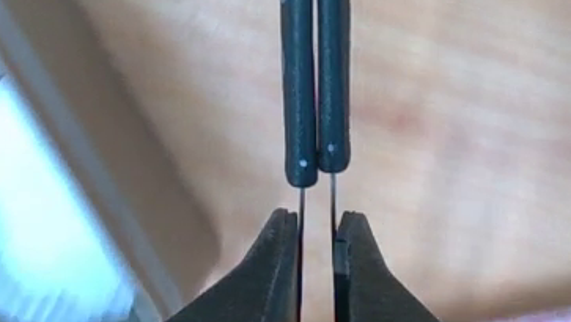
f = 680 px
Which of the spot at pixel 131,264 and the spot at pixel 370,120 is at the greater distance from the camera?
A) the spot at pixel 131,264
B) the spot at pixel 370,120

B

The spot at pixel 370,120 to the spot at pixel 41,303, how far?
A) 0.136 meters
B) 0.246 meters
C) 0.446 meters
D) 0.075 meters

A

Estimate the camera's range to the spot at pixel 236,170.
A) 0.244 meters
B) 0.170 meters
C) 0.118 meters

A

Tell me how far into the scene the spot at pixel 41,303 sits, measured from the camera.
A) 0.485 meters
B) 0.255 meters

B

How far from the camera would you say the spot at pixel 354,32 is?
A) 0.223 meters
B) 0.125 meters

A

depth from camera for the spot at pixel 35,171
A) 0.473 meters
B) 0.906 meters
C) 0.247 meters
D) 1.736 meters

C

